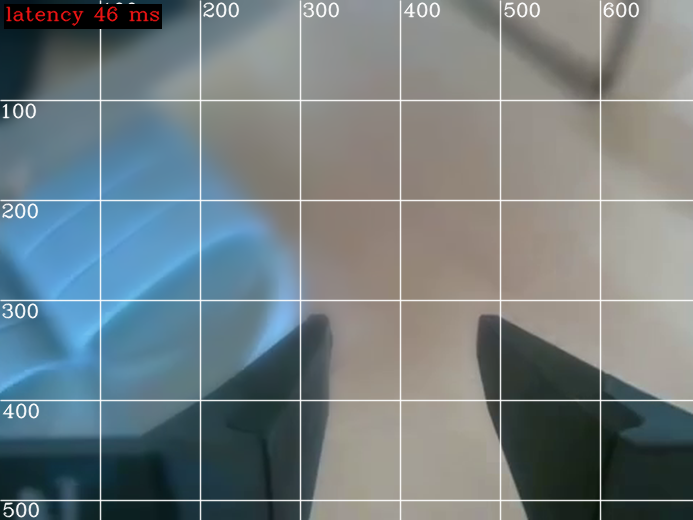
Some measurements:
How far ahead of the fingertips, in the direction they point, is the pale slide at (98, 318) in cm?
Around 7.5 cm.
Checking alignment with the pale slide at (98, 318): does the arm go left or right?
Left.
